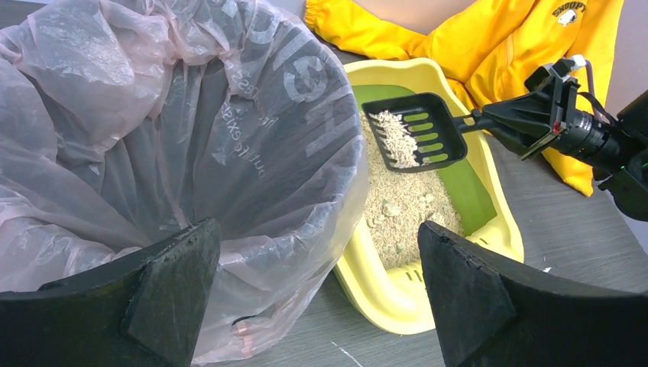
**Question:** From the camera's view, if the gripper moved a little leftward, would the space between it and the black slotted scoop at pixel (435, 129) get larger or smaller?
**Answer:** Larger.

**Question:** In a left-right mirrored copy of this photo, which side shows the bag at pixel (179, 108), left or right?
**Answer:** Right.

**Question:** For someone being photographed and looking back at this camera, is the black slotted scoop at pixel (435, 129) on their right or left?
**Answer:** Left.

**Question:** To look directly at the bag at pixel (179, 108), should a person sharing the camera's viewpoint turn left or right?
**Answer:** Left.

